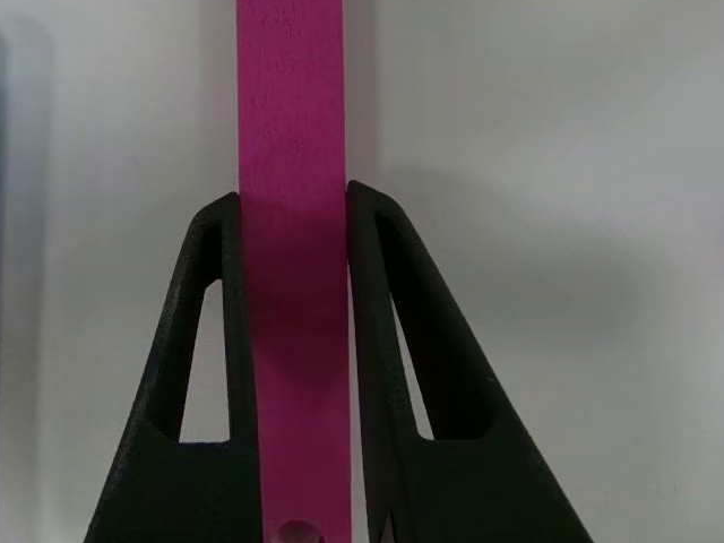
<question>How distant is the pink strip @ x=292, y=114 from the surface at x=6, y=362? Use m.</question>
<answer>0.068m</answer>
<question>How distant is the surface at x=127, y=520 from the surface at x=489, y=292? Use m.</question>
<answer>0.077m</answer>
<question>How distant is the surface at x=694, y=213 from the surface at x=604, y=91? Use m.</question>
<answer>0.026m</answer>
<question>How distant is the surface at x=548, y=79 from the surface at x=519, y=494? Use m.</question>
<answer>0.078m</answer>
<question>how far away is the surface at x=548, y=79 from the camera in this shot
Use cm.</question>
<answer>13.3cm</answer>
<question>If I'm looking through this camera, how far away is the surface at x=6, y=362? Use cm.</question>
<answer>12.6cm</answer>
